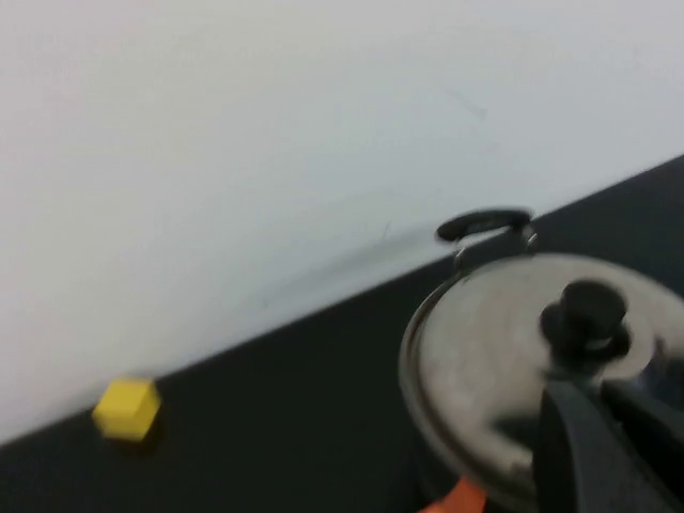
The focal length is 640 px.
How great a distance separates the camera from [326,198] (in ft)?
1.959

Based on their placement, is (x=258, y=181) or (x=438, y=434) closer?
(x=438, y=434)

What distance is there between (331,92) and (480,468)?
313mm

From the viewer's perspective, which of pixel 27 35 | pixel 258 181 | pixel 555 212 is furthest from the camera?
pixel 555 212

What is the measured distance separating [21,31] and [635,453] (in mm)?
426

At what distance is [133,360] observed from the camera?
24.05 inches

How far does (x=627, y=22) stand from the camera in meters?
0.626

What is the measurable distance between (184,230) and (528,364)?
0.300m

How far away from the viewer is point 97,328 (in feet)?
1.869

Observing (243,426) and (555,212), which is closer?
(243,426)

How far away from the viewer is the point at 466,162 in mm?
651

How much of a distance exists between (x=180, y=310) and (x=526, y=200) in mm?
400

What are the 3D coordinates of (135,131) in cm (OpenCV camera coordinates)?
(-14.8, -9.7, 47.4)

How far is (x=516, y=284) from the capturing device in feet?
1.515

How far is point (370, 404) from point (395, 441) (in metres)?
0.045

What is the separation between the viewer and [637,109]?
71.2 cm

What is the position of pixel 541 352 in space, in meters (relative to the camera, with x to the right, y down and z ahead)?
(0.129, 0.055, 0.413)

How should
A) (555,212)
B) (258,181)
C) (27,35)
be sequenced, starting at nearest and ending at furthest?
1. (27,35)
2. (258,181)
3. (555,212)

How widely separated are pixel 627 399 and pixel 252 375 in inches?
21.26

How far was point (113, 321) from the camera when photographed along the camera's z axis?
1.878ft

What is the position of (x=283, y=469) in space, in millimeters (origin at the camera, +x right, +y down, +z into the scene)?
(-45, 172, 543)

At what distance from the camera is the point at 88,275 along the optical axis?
532 millimetres

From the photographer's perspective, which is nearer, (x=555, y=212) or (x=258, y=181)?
(x=258, y=181)
